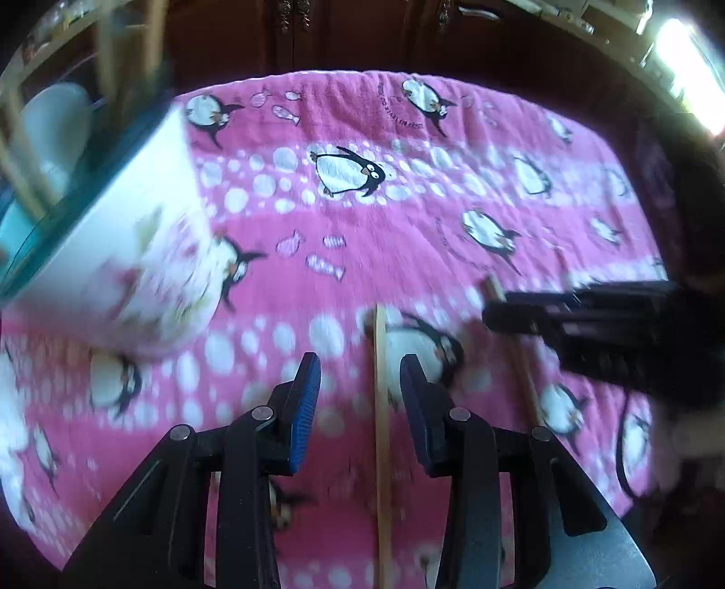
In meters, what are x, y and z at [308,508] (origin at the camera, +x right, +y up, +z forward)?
(-0.025, -0.106, 0.108)

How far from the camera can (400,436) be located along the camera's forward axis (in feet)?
0.42

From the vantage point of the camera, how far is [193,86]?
19.49 inches

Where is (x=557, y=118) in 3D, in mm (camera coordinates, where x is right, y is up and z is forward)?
(255, 228, 233)

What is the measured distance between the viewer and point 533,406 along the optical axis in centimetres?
13.8

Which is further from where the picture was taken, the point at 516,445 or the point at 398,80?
the point at 398,80

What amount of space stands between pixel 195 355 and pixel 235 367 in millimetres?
27

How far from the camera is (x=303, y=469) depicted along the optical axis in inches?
4.64

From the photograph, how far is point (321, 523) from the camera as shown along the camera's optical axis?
105 millimetres

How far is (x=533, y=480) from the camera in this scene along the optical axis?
5.2 cm

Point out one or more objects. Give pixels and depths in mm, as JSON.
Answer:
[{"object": "pink penguin cloth", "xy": [362, 226], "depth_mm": 182}, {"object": "thin wooden stick", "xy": [382, 430], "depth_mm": 129}]

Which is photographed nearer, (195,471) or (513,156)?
(195,471)

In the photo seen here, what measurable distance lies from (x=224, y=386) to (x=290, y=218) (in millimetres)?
114

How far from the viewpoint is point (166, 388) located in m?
0.12

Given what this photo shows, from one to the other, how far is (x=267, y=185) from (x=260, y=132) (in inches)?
2.05

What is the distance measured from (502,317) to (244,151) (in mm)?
220

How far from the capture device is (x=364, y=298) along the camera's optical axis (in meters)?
0.16

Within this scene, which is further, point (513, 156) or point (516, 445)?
point (513, 156)
